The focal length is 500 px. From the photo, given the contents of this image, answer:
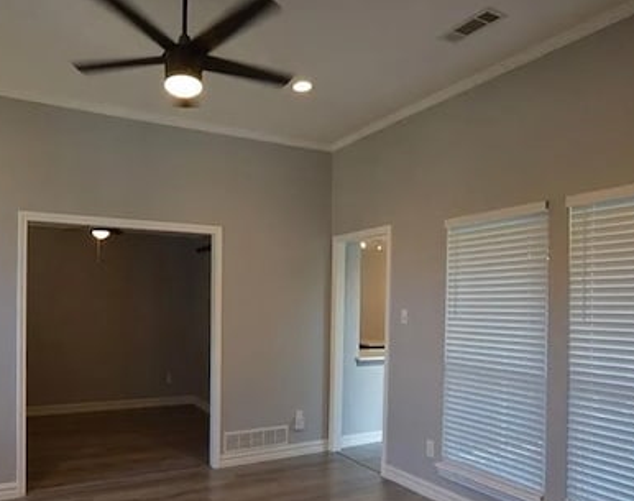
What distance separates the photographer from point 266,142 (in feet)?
15.9

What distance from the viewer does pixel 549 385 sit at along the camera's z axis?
10.5ft

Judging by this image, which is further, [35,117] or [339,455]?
[339,455]

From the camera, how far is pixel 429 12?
9.88 feet

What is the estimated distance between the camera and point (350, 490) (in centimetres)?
389

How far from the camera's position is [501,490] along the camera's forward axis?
3.33 metres

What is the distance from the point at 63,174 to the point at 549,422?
3.84 metres

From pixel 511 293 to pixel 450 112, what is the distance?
1455 millimetres

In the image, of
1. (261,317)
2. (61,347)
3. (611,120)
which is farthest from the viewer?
(61,347)

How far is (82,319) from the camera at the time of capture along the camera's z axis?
649cm

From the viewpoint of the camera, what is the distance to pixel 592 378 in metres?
3.03

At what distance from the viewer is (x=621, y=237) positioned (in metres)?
3.01

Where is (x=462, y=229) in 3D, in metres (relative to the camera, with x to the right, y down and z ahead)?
(1.02, -0.13, 3.87)

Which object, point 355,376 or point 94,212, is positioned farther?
point 355,376

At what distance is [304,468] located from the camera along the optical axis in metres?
4.34

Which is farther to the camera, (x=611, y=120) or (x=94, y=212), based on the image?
(x=94, y=212)

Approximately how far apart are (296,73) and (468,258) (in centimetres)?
179

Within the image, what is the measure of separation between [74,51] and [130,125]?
1.05m

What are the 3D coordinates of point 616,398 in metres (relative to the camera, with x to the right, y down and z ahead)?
(1.59, 0.82, 2.92)

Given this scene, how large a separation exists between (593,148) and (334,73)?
1653mm

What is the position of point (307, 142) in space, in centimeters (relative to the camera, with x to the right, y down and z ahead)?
(-13, -103, 506)

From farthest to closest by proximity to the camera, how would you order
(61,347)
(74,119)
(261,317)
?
(61,347), (261,317), (74,119)

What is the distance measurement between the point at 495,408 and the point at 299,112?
2.72 metres
